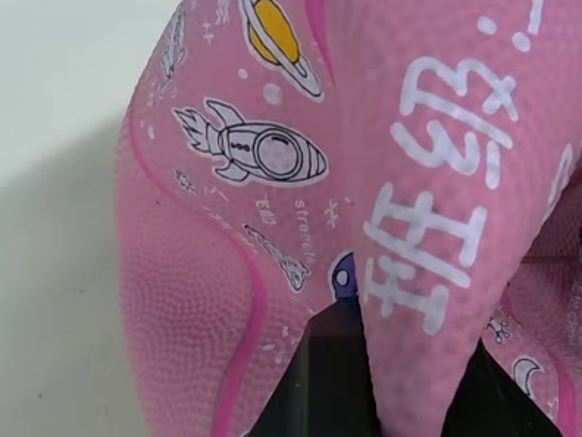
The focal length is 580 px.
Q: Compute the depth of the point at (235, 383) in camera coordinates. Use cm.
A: 11.6 cm
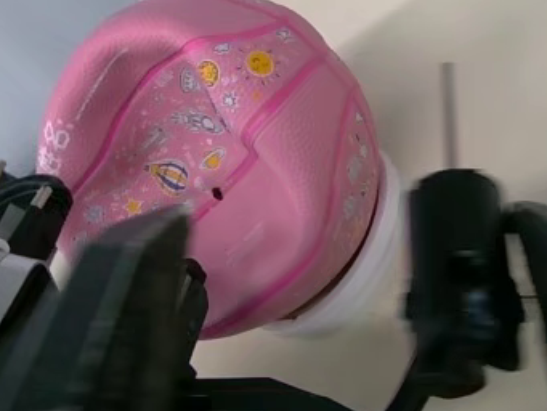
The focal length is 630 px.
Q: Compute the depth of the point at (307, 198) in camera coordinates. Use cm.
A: 25.8 cm
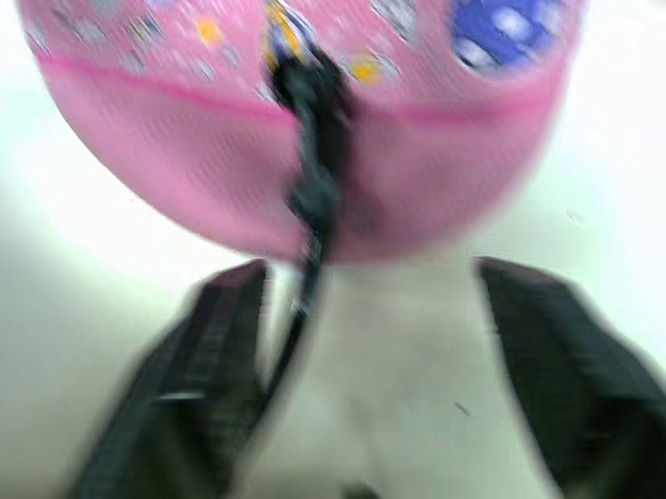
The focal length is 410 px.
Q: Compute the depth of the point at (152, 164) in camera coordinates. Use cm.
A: 14.3 cm
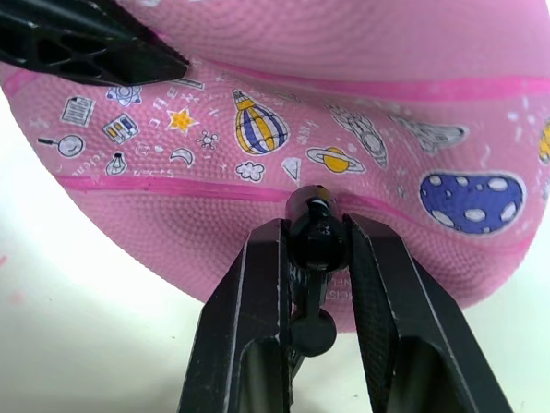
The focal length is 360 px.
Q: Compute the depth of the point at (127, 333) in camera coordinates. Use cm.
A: 18.6 cm
